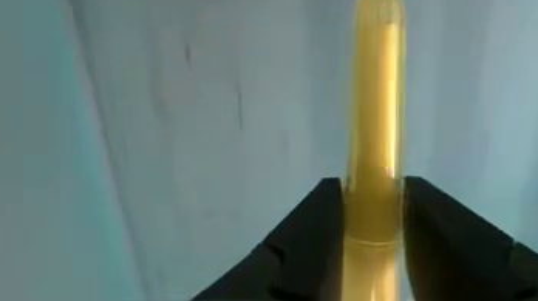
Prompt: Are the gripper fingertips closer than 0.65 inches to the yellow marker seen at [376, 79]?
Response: no

